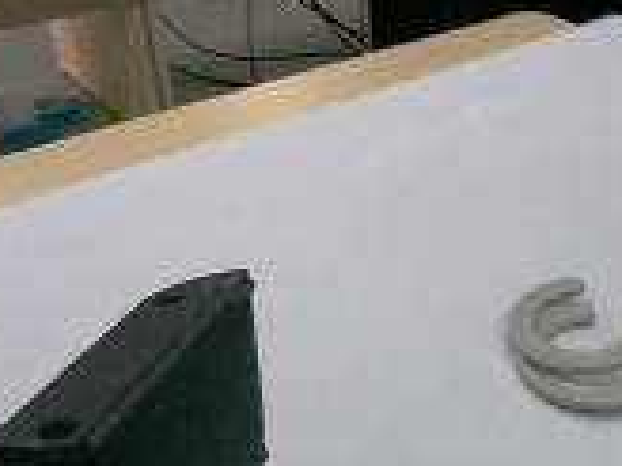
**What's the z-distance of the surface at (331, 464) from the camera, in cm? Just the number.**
30.0

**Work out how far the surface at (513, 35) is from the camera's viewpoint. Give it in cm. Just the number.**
68.9

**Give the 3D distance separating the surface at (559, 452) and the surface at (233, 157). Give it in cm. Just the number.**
27.8

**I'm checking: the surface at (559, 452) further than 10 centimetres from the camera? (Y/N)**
Y

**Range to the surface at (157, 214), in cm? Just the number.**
45.3

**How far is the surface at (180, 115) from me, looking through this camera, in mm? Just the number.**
602

